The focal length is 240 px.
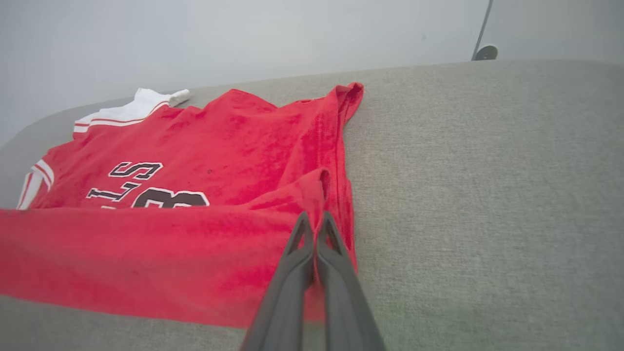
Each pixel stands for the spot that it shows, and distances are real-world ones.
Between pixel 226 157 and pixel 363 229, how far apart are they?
0.152 m

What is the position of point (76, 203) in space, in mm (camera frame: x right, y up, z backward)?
(-243, -29, -242)

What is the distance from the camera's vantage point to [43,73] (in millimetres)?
628

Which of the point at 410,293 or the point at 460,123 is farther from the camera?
the point at 460,123

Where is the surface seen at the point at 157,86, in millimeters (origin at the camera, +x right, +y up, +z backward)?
(-402, 233, -623)

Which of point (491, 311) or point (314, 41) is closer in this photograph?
point (491, 311)

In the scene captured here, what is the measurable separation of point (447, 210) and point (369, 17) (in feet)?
1.353

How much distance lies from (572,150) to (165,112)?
0.433 metres

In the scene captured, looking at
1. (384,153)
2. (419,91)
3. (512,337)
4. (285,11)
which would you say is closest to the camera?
(512,337)

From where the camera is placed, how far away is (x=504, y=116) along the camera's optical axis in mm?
236

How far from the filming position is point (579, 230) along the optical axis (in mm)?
160

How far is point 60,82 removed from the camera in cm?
63.3

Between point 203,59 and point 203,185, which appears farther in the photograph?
point 203,59

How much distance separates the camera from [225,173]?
231 mm

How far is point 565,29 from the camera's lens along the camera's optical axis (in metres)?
0.412

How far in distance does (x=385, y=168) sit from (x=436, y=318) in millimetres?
117

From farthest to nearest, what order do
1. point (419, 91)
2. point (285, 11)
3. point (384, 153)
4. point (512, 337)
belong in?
point (285, 11) > point (419, 91) > point (384, 153) > point (512, 337)

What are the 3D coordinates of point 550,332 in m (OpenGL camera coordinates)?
(0.139, -0.092, -0.133)

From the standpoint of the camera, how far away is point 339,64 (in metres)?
0.522

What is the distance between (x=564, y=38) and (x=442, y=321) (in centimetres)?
59.3

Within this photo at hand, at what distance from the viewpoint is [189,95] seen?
1.215 ft

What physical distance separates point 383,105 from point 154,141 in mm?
270

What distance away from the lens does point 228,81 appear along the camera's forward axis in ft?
1.933
